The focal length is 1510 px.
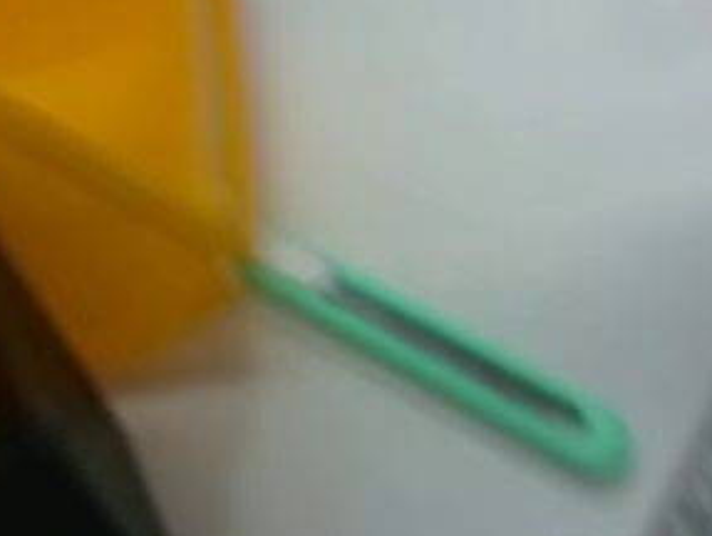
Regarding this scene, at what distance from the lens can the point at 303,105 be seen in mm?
426

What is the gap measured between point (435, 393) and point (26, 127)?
12.0 centimetres

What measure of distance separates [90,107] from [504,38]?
12.1 cm

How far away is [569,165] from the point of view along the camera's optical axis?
0.392 m

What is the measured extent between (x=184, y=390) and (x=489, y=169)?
97 millimetres

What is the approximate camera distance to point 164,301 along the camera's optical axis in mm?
361

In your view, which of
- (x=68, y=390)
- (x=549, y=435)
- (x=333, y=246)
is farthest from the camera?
(x=333, y=246)

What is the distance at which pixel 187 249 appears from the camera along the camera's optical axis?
34.3 cm

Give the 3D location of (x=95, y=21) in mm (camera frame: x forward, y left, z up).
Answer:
(433, 76, 72)

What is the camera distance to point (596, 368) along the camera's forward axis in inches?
14.04

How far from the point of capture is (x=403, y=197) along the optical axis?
0.399m

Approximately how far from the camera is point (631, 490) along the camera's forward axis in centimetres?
33.8

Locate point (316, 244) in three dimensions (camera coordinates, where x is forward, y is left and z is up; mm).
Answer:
(396, 10, 6)

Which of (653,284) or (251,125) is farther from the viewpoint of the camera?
(251,125)

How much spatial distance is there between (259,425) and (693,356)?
101mm

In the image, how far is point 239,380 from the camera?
14.82 inches

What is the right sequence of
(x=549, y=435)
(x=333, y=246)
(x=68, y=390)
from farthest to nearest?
(x=333, y=246), (x=549, y=435), (x=68, y=390)

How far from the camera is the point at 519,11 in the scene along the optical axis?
1.401ft

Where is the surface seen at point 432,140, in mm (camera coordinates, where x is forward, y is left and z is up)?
(407, -20, 34)

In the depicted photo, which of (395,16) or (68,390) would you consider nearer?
(68,390)

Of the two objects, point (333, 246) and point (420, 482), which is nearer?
point (420, 482)

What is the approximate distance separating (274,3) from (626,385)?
16.9 cm

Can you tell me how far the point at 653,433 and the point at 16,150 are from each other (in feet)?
0.500
